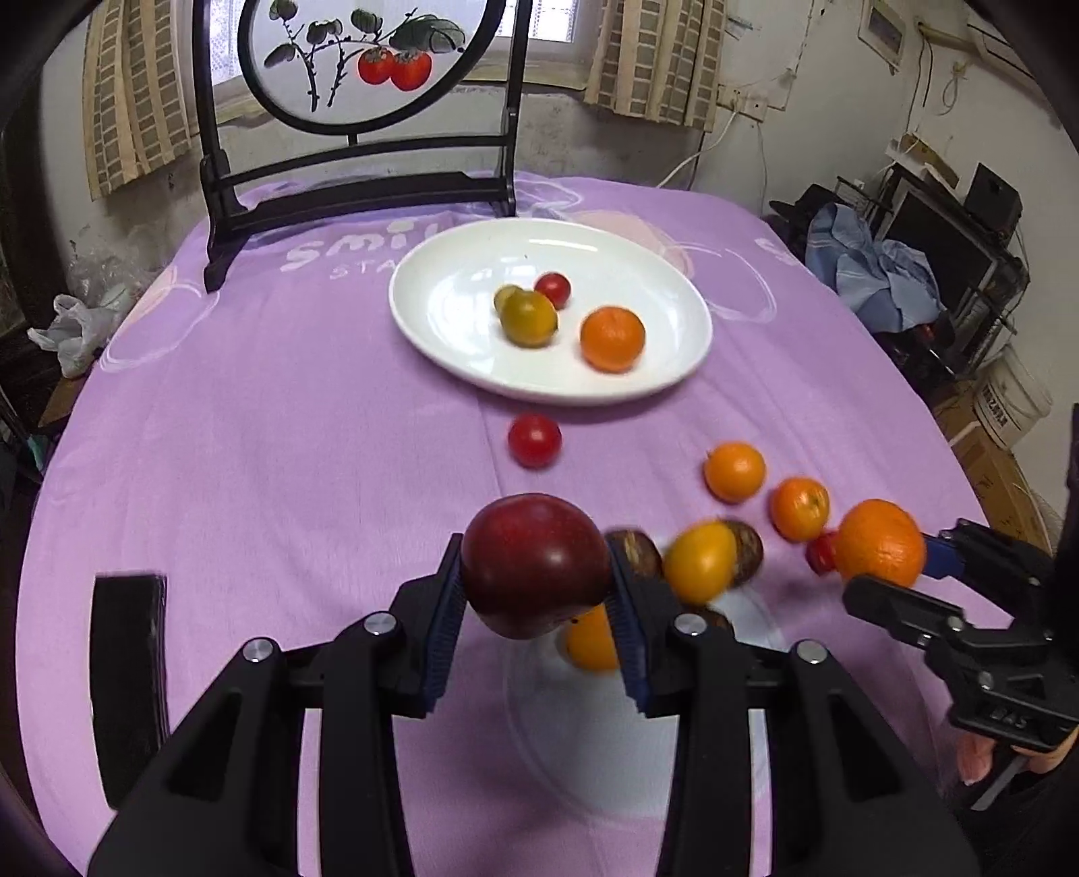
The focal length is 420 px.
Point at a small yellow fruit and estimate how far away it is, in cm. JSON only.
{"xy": [702, 558], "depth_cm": 17.2}
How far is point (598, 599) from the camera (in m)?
0.097
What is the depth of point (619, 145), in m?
0.896
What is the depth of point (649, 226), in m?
0.443
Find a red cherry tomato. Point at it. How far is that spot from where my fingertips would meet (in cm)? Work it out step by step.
Where the fingertips would meet: at (532, 552), depth ~ 13.1 cm
Red cherry tomato: at (533, 434), depth ~ 22.5 cm
Ahead = object depth - fingertip depth = 22.5 - 13.1 = 9.4 cm
Right of the fingertips ~ 0.0 cm
Down from the fingertips ~ -4.0 cm
Straight-line distance = sqrt(ahead**2 + right**2 + down**2) = sqrt(9.4**2 + 0.0**2 + (-4.0)**2) = 10.2 cm
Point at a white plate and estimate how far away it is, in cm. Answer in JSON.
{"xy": [444, 287], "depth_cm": 32.8}
